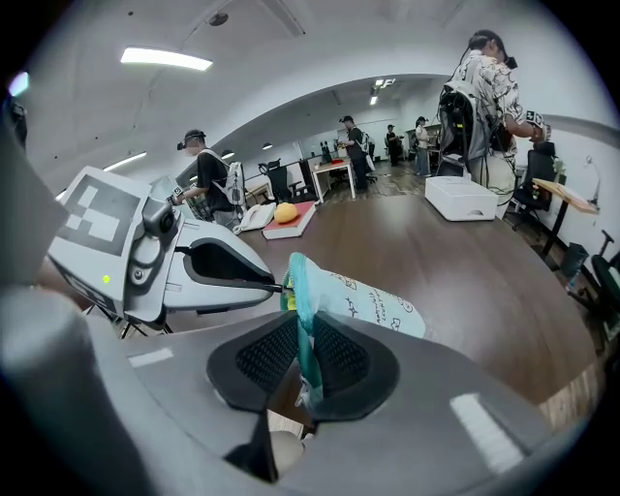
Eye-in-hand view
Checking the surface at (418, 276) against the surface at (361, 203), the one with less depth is the surface at (418, 276).
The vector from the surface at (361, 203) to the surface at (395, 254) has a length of 40 cm.
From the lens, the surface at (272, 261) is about 47 cm away.
